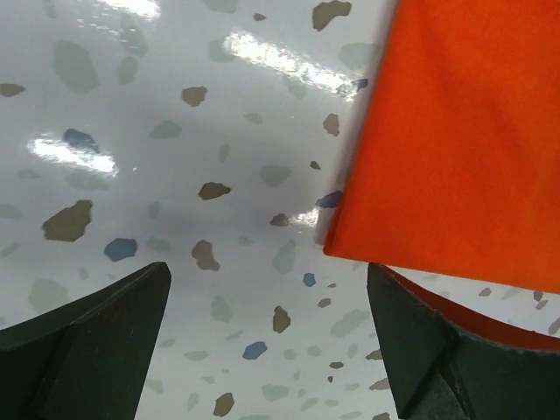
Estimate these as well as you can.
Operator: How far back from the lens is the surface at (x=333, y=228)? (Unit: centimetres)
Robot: roughly 19.0 centimetres
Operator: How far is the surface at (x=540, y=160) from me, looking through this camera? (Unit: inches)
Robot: roughly 7.7 inches
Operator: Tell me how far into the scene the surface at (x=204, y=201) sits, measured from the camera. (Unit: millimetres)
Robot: roughly 167 millimetres
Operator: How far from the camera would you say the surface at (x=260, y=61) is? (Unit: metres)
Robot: roughly 0.151 metres
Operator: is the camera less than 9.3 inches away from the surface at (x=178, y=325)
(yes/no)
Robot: yes
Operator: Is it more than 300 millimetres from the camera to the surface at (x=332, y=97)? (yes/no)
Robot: no
